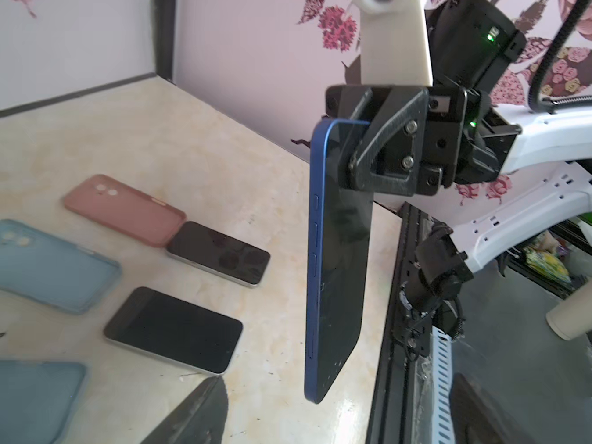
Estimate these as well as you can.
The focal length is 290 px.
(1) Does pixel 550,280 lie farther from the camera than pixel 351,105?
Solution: Yep
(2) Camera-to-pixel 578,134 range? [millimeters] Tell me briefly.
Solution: In this image, the depth of pixel 578,134 is roughly 278 millimeters.
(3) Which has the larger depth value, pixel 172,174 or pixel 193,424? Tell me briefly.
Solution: From the camera's viewpoint, the farther of pixel 172,174 and pixel 193,424 is pixel 172,174.
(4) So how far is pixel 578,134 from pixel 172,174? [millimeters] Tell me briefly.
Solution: A string stretched from pixel 578,134 to pixel 172,174 would measure 604 millimeters.
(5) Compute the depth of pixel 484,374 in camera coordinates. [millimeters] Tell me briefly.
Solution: The depth of pixel 484,374 is 477 millimeters.
